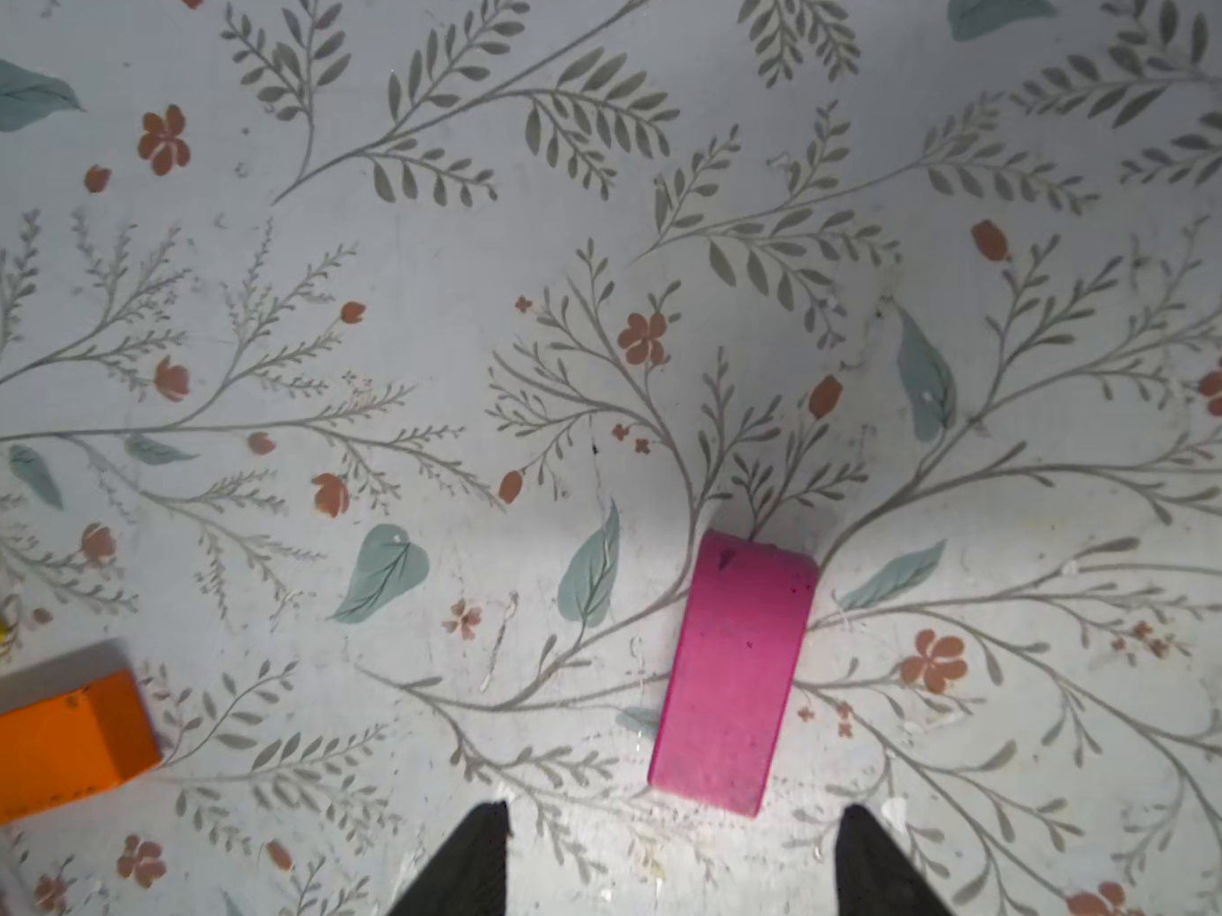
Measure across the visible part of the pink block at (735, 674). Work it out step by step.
True span ≈ 2.8 cm
Edges: (675, 661), (790, 687)
Span in the image = √((790 − 675)² + (687 − 661)²) = 118 px
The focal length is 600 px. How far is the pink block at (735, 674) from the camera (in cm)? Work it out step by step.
Distance = focal length × true span / span in the image = 600 × 2.8 / 118 = 14.2 cm
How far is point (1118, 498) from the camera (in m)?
0.14
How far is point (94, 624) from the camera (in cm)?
18.2
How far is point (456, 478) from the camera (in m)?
0.16
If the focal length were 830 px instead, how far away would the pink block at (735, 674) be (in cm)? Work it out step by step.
Distance = focal length × true span / span in the image = 830 × 2.8 / 118 = 19.7 cm
